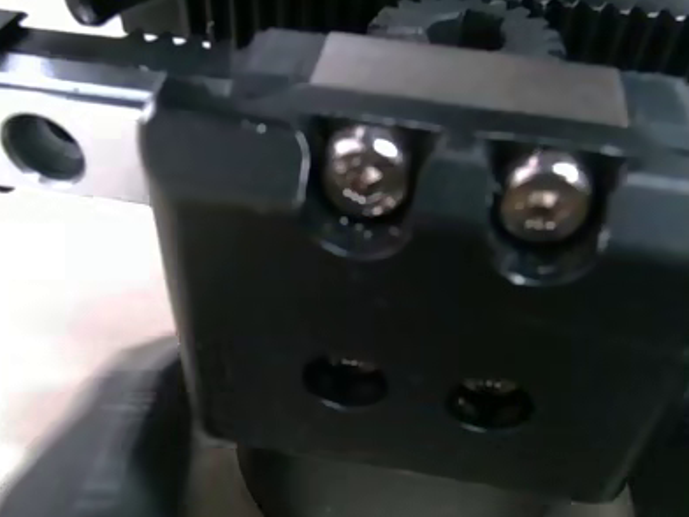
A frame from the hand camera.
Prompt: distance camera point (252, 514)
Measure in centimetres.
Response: It's roughly 8.9 centimetres from the lens.

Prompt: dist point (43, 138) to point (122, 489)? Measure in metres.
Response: ~0.031 metres

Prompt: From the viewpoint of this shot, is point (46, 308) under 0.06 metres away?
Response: no

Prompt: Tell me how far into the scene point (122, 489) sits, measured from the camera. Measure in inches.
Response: 2.3 inches from the camera.

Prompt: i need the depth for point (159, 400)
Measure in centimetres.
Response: Depth: 6.7 centimetres.

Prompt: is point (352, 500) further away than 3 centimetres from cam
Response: yes

